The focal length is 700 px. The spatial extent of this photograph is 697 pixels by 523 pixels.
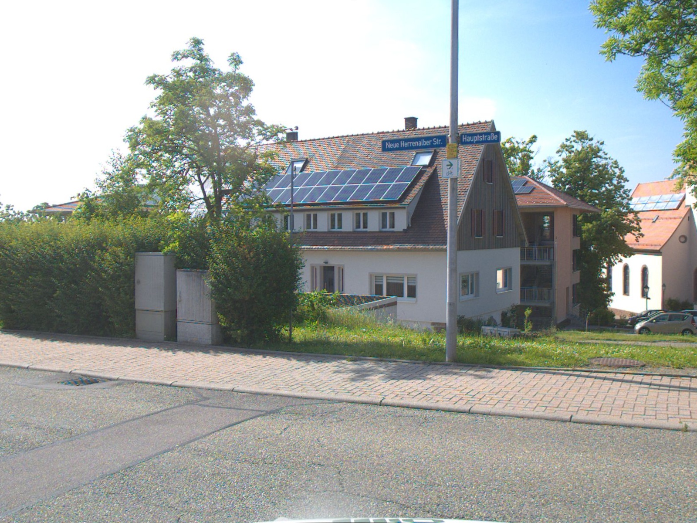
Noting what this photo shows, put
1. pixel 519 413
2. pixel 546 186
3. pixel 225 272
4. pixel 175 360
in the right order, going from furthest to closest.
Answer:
pixel 546 186, pixel 225 272, pixel 175 360, pixel 519 413

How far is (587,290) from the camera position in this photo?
78.6m

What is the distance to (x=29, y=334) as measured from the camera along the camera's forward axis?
14160 mm

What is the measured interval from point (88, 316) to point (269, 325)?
3894 mm

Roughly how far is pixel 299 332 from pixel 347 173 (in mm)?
26384

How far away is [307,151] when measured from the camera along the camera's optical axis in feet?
143

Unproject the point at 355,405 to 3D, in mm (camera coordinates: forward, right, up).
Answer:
(7570, 74, -1475)

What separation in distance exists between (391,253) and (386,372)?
26657 mm

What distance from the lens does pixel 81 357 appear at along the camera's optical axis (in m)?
11.1

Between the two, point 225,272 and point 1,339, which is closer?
point 225,272

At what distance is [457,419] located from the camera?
674 centimetres

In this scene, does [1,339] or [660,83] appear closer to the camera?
[660,83]

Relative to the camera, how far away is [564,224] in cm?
5794

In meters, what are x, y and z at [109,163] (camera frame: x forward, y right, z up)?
(25.89, -8.78, 3.44)

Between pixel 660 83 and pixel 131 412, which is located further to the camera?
pixel 660 83

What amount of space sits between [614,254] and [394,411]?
74.8 m

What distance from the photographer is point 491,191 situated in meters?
38.3

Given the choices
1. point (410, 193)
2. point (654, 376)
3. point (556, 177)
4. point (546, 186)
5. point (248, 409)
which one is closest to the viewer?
point (248, 409)

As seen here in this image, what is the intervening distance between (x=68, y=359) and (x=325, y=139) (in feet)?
112

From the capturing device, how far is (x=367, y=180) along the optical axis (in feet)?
126

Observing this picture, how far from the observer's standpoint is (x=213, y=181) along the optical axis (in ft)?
40.8

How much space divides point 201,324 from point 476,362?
4850mm

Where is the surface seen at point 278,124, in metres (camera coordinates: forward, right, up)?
(13.92, -1.39, 2.58)
